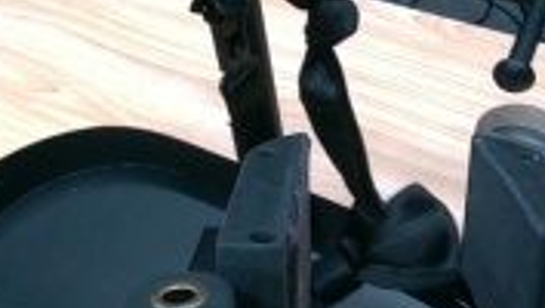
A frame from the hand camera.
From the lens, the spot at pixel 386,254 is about 0.227 metres away.
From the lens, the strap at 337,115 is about 0.190 metres away.
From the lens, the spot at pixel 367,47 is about 0.432 metres away.
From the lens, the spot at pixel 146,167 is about 0.376 metres away.
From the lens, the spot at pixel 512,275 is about 0.082 metres away.
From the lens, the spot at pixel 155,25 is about 0.480 metres away.
